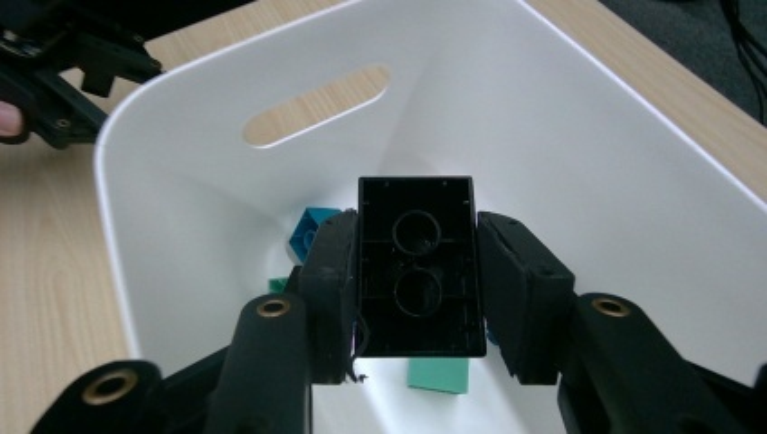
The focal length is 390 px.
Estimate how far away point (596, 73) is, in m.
0.150
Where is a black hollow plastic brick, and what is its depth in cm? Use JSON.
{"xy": [416, 266], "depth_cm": 9.9}
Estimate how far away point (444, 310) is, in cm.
9.7
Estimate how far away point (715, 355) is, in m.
0.157
